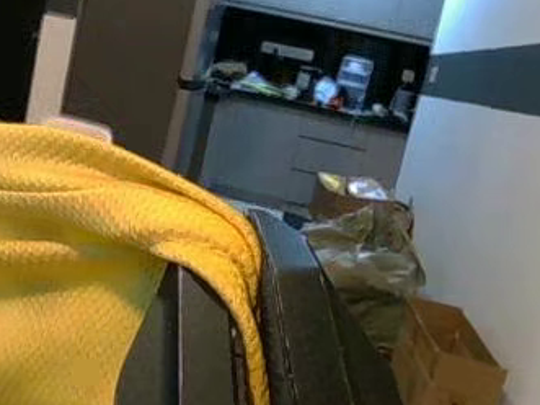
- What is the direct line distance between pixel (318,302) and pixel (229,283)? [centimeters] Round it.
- 1 cm
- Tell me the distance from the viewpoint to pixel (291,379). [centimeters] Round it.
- 7 cm
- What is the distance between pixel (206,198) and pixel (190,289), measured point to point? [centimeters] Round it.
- 2 cm
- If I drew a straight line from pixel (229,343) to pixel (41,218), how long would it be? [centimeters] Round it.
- 5 cm
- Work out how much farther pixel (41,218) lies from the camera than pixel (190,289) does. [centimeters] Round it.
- 3 cm
